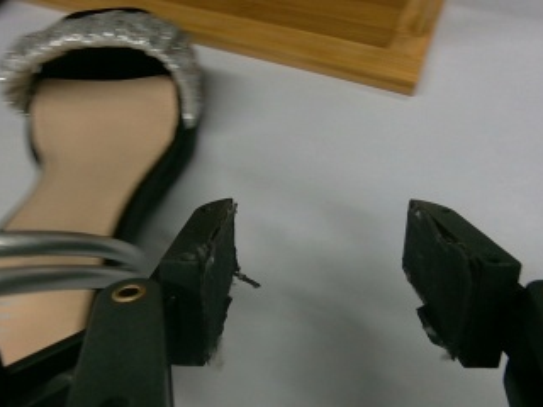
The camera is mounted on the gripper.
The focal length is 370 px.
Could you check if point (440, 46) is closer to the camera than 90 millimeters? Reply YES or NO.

NO

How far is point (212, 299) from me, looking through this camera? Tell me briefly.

Depth: 76 millimeters.

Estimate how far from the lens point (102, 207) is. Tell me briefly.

Approximately 138 millimeters.

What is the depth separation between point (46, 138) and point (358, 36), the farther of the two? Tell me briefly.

It's 32 millimeters deeper.

